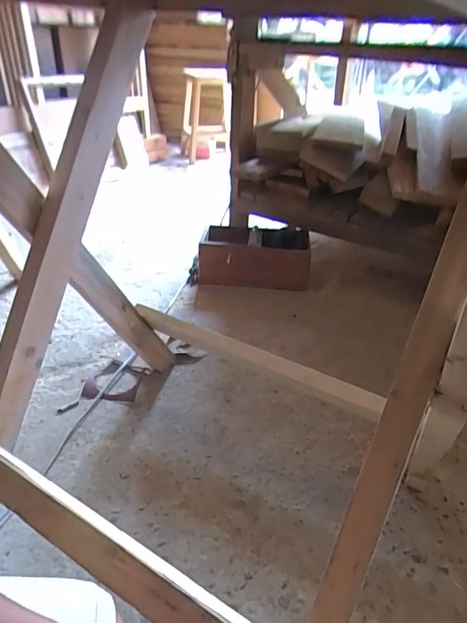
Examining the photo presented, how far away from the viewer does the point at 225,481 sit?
2.563ft

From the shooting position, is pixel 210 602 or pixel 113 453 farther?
pixel 113 453

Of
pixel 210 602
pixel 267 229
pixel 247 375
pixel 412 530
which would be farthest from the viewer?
pixel 267 229

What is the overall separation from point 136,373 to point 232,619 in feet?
2.108

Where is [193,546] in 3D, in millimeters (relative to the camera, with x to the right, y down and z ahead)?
(-59, 349, 679)

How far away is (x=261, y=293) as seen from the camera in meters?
1.411

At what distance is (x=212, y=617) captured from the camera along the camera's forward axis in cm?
43.8

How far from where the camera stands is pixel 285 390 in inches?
39.48

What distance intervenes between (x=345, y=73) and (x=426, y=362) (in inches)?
80.73

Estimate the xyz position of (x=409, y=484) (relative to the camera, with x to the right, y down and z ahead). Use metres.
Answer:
(0.306, 0.300, 0.796)

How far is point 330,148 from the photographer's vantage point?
1.355 metres

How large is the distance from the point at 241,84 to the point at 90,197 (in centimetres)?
106.7

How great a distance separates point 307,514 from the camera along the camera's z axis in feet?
2.417

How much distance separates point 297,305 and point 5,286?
2.954 ft

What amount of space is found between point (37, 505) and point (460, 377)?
48.7cm

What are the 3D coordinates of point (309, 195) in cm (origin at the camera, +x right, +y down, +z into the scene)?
(26.1, -39.6, 156.4)

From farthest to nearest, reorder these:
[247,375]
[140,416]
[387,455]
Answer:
1. [247,375]
2. [140,416]
3. [387,455]

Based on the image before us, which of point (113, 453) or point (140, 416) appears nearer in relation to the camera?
point (113, 453)

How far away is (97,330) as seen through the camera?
1.189 m

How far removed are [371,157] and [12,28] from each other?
69.74 inches

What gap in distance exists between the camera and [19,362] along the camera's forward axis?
632 mm

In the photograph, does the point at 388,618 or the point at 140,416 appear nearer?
the point at 388,618

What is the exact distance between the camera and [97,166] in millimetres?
634
